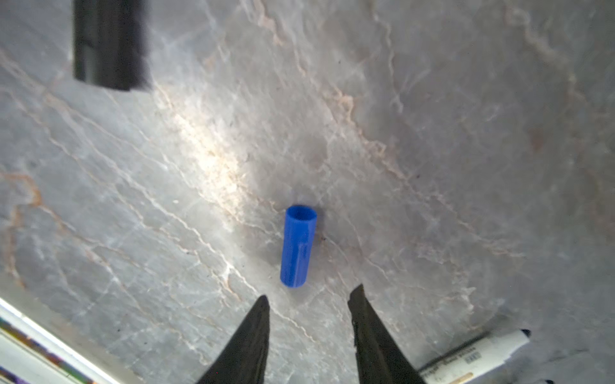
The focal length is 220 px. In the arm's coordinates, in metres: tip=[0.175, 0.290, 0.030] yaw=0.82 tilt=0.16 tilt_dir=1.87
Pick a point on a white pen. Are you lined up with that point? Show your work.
White pen: pixel (477, 359)
Where the gripper would land: (305, 274)
Offset right in the image: about 0.105 m
Offset up in the image: about -0.060 m
Image right, in the arm's axes = (cos(yaw), sin(yaw)) = (cos(0.82), sin(0.82)) = (0.682, 0.731)
Image up, in the arm's axes = (-sin(yaw), cos(yaw)) = (-0.731, 0.682)
Move = offset right * image right + offset up * image up = 0.105 * (0.682, 0.731) + (-0.060) * (-0.731, 0.682) = (0.115, 0.036) m
New position = tip + move = (0.175, 0.290) + (0.115, 0.036) = (0.290, 0.326) m
Distance to move = sqrt(0.115^2 + 0.036^2) = 0.121 m
Lined up (within 0.02 m)? 0.121 >= 0.02, so no
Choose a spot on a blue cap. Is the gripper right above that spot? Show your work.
Blue cap: pixel (299, 224)
Where the gripper would land: (305, 274)
Offset right in the image: about -0.004 m
Offset up in the image: about 0.035 m
Image right, in the arm's axes = (cos(yaw), sin(yaw)) = (cos(0.82), sin(0.82)) = (0.682, 0.731)
Image up, in the arm's axes = (-sin(yaw), cos(yaw)) = (-0.731, 0.682)
Move = offset right * image right + offset up * image up = -0.004 * (0.682, 0.731) + 0.035 * (-0.731, 0.682) = (-0.028, 0.021) m
New position = tip + move = (0.175, 0.290) + (-0.028, 0.021) = (0.147, 0.311) m
Distance to move = sqrt((-0.028)^2 + 0.021^2) = 0.035 m
Lined up (within 0.02 m)? 0.035 >= 0.02, so no
